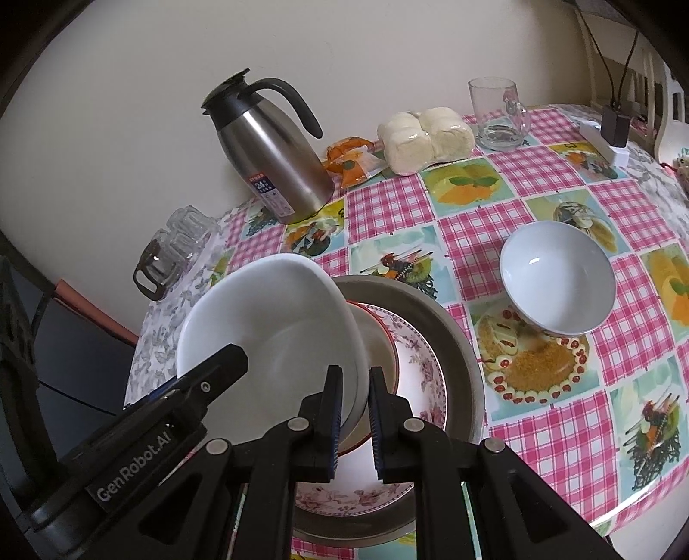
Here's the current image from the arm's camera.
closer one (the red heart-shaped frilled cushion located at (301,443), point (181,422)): can't see any red heart-shaped frilled cushion
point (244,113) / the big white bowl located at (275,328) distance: 32 cm
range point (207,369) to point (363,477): 14 cm
